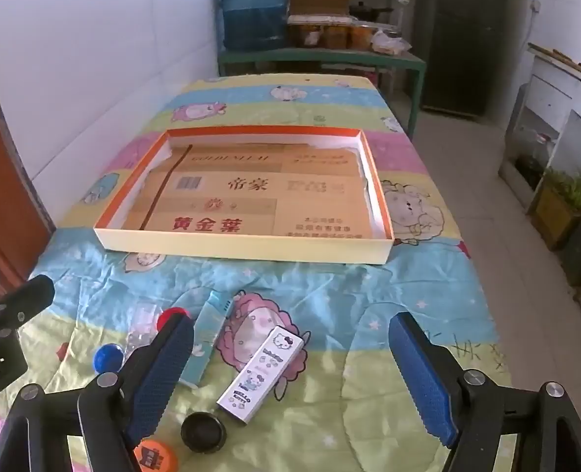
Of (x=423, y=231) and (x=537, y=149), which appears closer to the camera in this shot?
(x=423, y=231)

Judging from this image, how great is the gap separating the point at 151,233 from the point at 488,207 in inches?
54.25

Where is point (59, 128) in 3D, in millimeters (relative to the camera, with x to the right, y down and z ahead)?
(-318, -147, 307)

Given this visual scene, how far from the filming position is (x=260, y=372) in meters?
0.199

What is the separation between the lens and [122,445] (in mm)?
46

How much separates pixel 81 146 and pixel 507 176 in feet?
5.702

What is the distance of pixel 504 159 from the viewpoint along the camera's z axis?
4.270 feet

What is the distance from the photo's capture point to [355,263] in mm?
278

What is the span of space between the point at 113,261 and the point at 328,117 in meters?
0.434

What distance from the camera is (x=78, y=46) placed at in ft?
0.984

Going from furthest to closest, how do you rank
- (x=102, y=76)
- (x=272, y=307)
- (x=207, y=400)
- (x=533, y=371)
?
(x=533, y=371)
(x=102, y=76)
(x=272, y=307)
(x=207, y=400)

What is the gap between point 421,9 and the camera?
1.538 m

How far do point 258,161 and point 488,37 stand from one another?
2.219 m

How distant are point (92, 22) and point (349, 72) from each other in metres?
1.633

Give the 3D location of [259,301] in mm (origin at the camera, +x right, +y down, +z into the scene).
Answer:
(-26, 55, 250)

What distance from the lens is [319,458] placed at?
0.529 feet

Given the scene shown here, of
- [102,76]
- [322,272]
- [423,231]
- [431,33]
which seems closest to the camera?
[322,272]

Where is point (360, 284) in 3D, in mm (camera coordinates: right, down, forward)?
(63, 44, 264)

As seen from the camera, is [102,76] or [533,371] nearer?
[102,76]

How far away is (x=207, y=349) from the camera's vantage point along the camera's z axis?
8.37 inches

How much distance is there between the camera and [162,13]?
1.721 feet

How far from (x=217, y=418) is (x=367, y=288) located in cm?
16.6

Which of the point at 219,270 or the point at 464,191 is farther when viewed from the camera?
the point at 464,191
